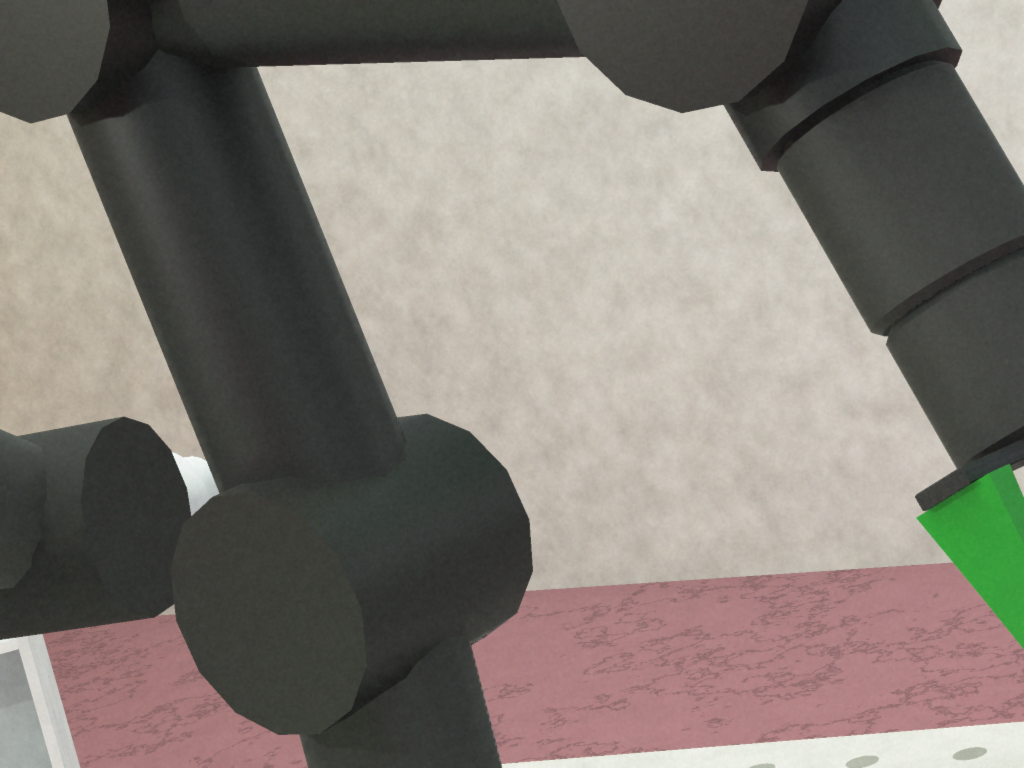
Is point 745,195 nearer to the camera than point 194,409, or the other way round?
point 194,409
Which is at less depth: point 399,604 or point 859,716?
point 399,604
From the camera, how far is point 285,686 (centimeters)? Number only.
96.4
